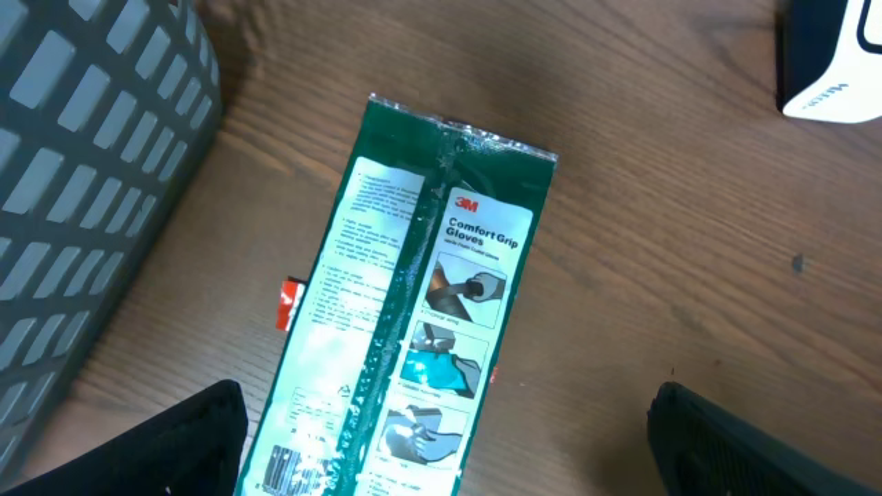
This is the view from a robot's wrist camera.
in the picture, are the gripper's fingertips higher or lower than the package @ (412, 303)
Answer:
Lower
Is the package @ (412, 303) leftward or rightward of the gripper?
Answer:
Left
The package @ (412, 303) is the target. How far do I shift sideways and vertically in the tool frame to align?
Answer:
Left 2.1 centimeters, then down 9.0 centimeters
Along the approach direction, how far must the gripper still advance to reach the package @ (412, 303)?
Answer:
~17.9 centimeters
